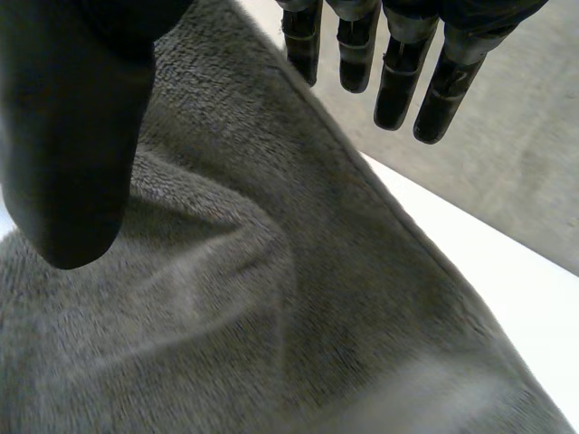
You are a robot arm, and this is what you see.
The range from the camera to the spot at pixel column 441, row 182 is 23.8 inches.
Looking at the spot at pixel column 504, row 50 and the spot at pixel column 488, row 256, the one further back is the spot at pixel column 504, row 50.
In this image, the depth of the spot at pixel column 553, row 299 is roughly 15.8 inches.
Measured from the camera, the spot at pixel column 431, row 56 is 23.7 inches away.
